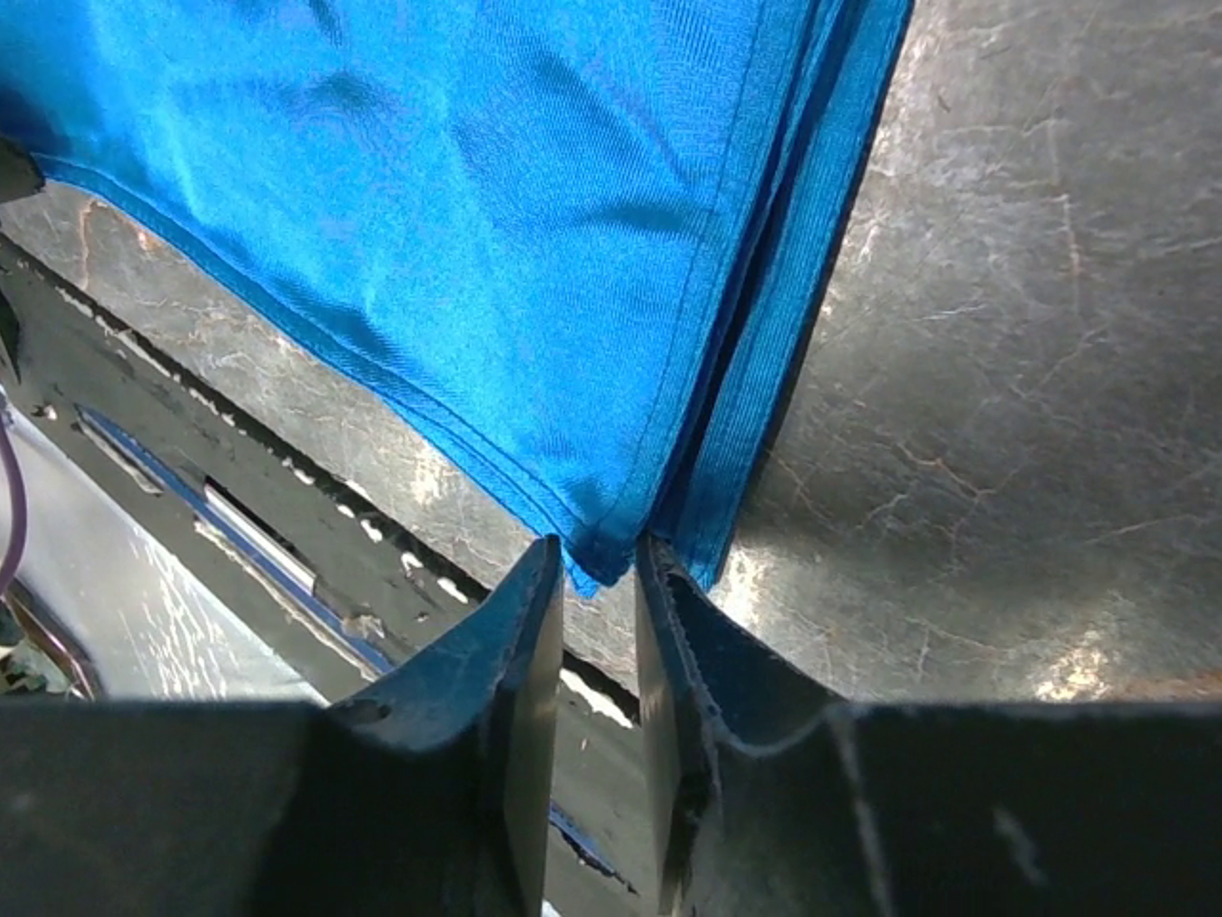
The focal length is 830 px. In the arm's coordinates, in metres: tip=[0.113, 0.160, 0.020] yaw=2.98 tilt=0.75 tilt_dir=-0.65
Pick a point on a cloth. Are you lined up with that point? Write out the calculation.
Cloth: at (506, 190)
Spot straight below the gripper: (634, 526)
Error right in the picture ≈ -0.031 m
Error up in the picture ≈ 0.058 m
Picture right, in the arm's axes = (cos(yaw), sin(yaw)) = (cos(2.98), sin(2.98)) = (-0.987, 0.161)
Picture up, in the arm's axes = (-sin(yaw), cos(yaw)) = (-0.161, -0.987)
Move = error right × picture right + error up × picture up = -0.031 × (-0.987, 0.161) + 0.058 × (-0.161, -0.987) = (0.021, -0.062) m
Goal = tip + move = (0.113, 0.160) + (0.021, -0.062) = (0.134, 0.098) m
Length of the move = √(0.021² + (-0.062)²) = 0.065 m
Lined up (within 0.02 m)? 0.065 ≥ 0.02, so no
